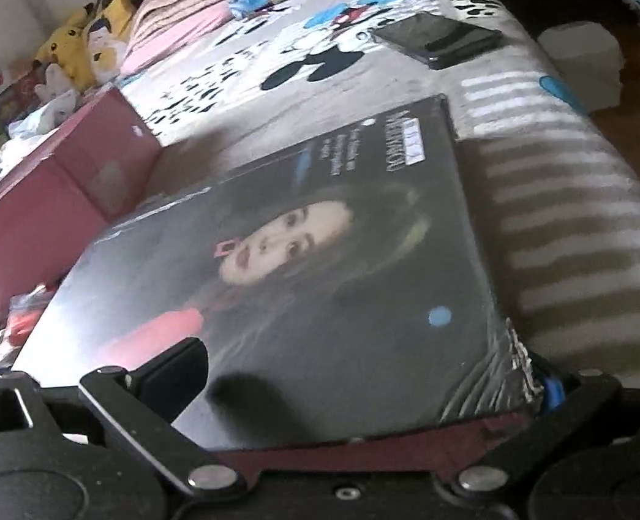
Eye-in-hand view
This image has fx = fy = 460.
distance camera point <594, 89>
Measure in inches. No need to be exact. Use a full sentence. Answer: Judging by eye, point <594, 89> is 36 in from the camera.
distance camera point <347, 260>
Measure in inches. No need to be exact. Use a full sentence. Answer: Judging by eye, point <347, 260> is 6 in from the camera.
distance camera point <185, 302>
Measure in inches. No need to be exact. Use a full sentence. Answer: Judging by eye, point <185, 302> is 7 in from the camera.
